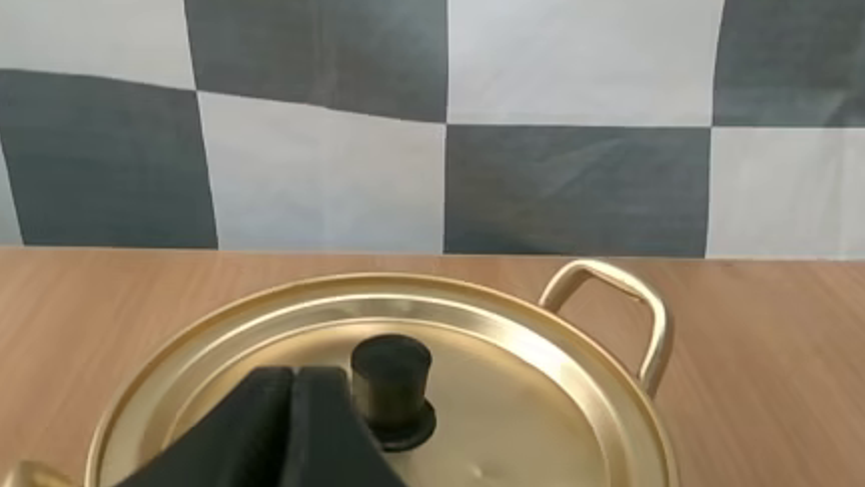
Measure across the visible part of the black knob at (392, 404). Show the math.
Real size ~ 3.3 cm
Endpoints: (388, 334), (396, 452)
Size in pixels = sqrt((396 - 388)**2 + (452 - 334)**2) = 118 px
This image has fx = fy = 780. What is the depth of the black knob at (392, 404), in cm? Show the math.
Distance from the camera = focal length * real size / size in pixels = 780 * 3.3 / 118 = 21.8 cm
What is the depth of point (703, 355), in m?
0.378
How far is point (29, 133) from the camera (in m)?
0.526
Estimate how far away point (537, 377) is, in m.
0.267
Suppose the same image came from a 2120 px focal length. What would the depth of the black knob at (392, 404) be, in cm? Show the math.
Distance from the camera = focal length * real size / size in pixels = 2120 * 3.3 / 118 = 59.3 cm
